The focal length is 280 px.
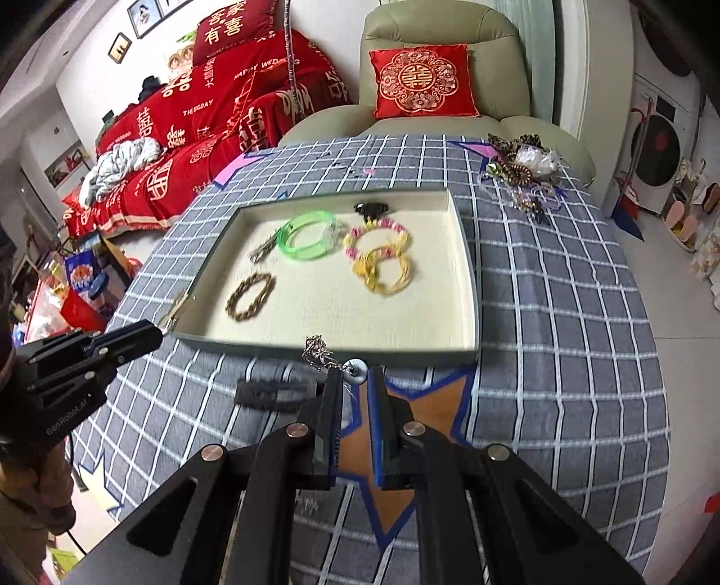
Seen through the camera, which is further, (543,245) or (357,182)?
(357,182)

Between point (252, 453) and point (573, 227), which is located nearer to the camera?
point (252, 453)

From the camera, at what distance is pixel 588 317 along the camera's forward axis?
0.675ft

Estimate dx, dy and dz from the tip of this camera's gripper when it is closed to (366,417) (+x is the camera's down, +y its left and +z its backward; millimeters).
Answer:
(49, -10, -74)

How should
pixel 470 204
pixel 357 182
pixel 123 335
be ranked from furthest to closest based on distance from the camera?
pixel 357 182
pixel 470 204
pixel 123 335

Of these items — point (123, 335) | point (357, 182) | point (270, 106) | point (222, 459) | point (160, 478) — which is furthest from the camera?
point (270, 106)

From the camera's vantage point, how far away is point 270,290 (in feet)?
0.957

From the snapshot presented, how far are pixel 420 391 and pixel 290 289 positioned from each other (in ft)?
0.550

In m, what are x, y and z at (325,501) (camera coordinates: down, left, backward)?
(0.145, 0.020, -0.169)

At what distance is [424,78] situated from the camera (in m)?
0.750

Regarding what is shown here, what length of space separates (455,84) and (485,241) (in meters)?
0.914

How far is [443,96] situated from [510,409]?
41.58 inches

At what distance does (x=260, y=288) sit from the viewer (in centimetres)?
29.6

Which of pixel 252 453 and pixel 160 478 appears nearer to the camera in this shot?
pixel 252 453

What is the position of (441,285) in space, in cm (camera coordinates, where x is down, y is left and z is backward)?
(-2.1, -8.6, -25.8)

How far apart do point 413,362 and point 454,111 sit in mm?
1002

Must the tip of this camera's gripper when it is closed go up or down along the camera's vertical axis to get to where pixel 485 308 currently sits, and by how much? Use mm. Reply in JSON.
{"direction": "up", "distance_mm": 35}

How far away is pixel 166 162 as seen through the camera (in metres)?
1.175

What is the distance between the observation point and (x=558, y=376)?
0.605 ft

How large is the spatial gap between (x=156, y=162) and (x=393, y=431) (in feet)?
6.898

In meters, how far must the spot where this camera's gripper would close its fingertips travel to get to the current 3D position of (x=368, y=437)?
0.090

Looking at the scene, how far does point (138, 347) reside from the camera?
0.473 ft

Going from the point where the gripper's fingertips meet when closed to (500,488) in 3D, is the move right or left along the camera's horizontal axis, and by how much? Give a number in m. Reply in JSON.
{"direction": "right", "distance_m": 0.035}

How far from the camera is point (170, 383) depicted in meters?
0.251

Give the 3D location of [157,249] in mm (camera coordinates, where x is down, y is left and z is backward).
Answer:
(-109, 362, -414)

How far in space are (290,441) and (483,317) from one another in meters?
0.214

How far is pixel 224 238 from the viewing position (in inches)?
13.09
